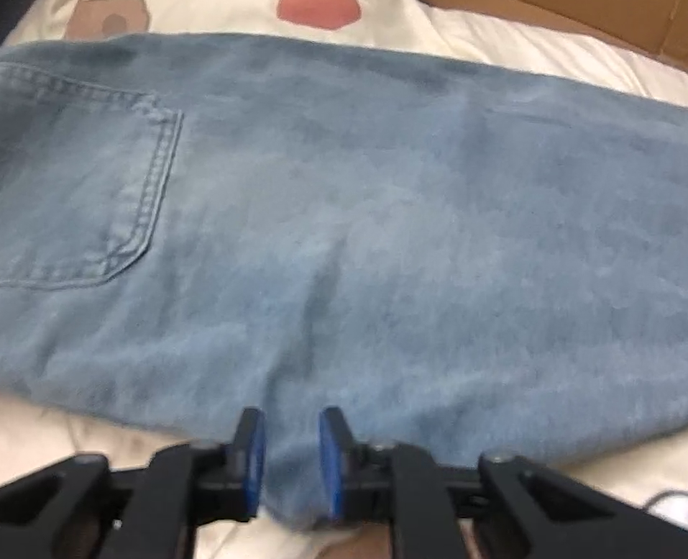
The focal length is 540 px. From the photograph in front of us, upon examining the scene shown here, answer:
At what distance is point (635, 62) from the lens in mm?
416

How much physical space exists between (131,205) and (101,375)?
0.091 m

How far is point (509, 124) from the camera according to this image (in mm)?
325

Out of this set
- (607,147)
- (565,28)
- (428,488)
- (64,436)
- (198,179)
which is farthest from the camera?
(565,28)

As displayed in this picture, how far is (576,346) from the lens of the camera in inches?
9.38

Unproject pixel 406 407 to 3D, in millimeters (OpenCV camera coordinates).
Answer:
(26, 51, 209)

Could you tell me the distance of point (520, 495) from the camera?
79 millimetres

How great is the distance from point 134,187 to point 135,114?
55mm

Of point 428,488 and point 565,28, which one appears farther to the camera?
point 565,28

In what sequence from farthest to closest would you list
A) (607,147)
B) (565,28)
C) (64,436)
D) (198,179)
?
(565,28)
(607,147)
(198,179)
(64,436)

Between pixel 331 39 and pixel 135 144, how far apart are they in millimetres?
151

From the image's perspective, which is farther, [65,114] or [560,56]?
[560,56]

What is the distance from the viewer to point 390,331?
0.752 feet

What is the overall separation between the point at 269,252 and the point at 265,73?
0.128m

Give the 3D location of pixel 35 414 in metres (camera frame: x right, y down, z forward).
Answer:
(-0.130, 0.058, 0.192)

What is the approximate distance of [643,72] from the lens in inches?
16.07

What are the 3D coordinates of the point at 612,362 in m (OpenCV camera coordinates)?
(0.133, 0.040, 0.236)

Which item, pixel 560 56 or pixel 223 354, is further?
pixel 560 56

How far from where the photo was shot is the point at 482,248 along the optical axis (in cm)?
26.6

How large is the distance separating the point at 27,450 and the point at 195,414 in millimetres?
76

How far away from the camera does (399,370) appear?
0.717 ft

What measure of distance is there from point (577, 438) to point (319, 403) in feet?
0.377

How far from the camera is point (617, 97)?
36.3 cm
